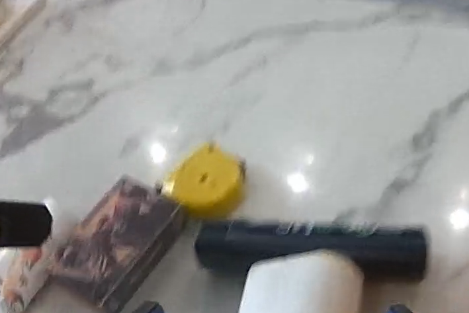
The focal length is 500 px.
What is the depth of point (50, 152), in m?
0.394
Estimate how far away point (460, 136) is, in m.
0.360
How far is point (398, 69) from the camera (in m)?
0.419
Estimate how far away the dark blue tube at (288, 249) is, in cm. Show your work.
Actual size ≈ 13.1 cm
Opposite edges: (194, 246), (428, 255)
Size in the image = sqrt((428 - 194)^2 + (255 - 246)^2) = 234 px
Depth = focal length * actual size / size in the image = 500 * 13.1 / 234 = 28.0 cm
